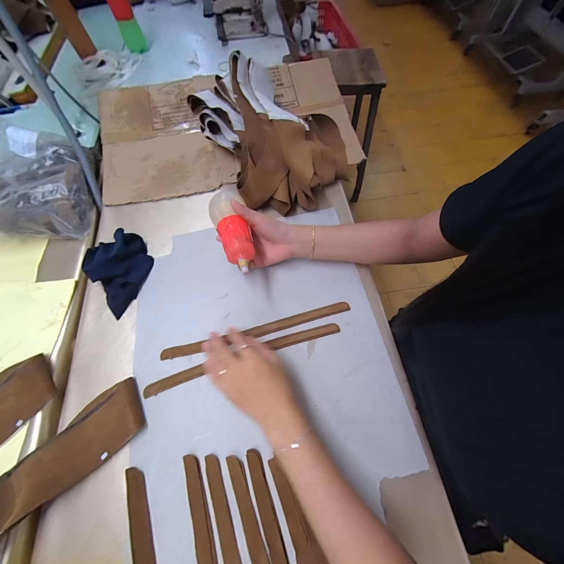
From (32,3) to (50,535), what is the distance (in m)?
1.308

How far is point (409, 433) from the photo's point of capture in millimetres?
340

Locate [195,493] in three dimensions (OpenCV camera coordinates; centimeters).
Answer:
(-11.4, 28.1, 32.2)

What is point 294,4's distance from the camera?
4.463 ft

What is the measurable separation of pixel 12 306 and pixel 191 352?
1.133 feet

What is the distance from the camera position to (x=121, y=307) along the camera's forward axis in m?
0.427

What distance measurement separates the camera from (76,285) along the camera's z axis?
44.8 cm

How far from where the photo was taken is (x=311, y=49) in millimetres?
1092

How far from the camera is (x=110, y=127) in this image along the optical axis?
572mm

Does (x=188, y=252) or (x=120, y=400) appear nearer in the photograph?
(x=120, y=400)

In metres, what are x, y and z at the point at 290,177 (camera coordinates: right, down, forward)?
(0.016, -0.206, 0.477)

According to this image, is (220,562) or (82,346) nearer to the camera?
(220,562)

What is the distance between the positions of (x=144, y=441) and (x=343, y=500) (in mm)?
277

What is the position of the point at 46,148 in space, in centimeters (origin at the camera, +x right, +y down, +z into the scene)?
(-48.4, -27.4, 49.8)

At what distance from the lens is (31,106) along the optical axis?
2.123ft

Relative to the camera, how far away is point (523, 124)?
1587 millimetres

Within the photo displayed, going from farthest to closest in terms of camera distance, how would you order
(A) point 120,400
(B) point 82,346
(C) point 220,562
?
(B) point 82,346 > (A) point 120,400 > (C) point 220,562

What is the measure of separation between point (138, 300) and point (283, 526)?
40.2cm

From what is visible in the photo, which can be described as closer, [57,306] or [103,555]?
[103,555]

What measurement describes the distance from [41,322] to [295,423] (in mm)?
462

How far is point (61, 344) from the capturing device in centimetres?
40.5

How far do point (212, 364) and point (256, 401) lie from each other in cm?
8.5

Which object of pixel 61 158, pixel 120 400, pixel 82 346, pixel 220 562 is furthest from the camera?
pixel 61 158
